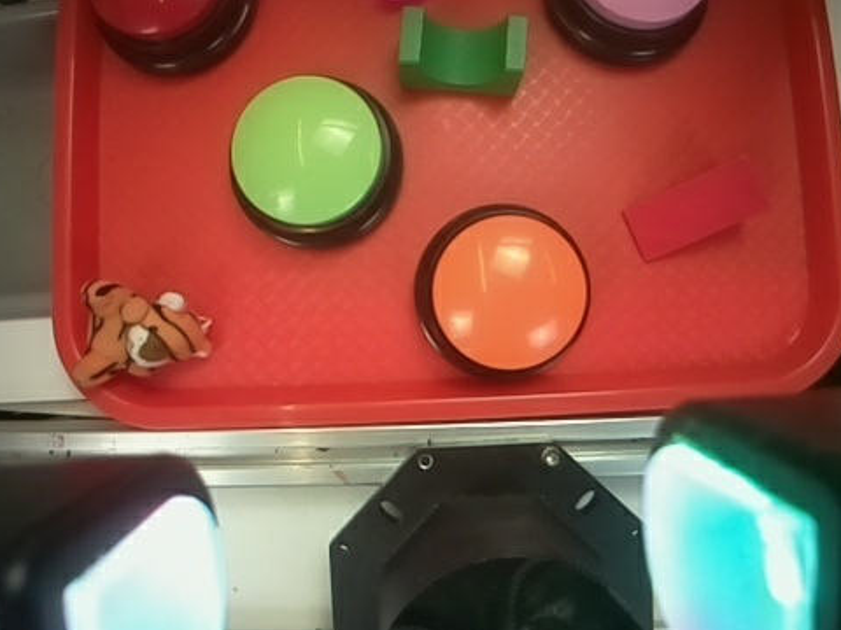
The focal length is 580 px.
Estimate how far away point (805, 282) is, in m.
0.296
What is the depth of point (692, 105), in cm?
30.0
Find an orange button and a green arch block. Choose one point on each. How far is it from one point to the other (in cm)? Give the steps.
Orange button: pixel (505, 289), depth ≈ 25.6 cm
Green arch block: pixel (463, 49), depth ≈ 27.8 cm
Gap across the image ≈ 11.7 cm
Depth gap = 27.8 - 25.6 = 2.2 cm
Distance = √(gap across the image² + depth gap²) = √(11.7² + 2.2²) = 11.9 cm
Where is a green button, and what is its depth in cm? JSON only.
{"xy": [312, 156], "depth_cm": 26.1}
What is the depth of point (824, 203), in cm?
28.7
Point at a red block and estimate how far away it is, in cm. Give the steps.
Pixel: (694, 210)
Edges: (634, 237), (760, 181)
Span in the image = √((760 - 634)² + (237 - 181)²) = 138 px
Real span ≈ 7.2 cm
Depth = focal length · real span / span in the image = 580 · 7.2 / 138 = 30.3 cm
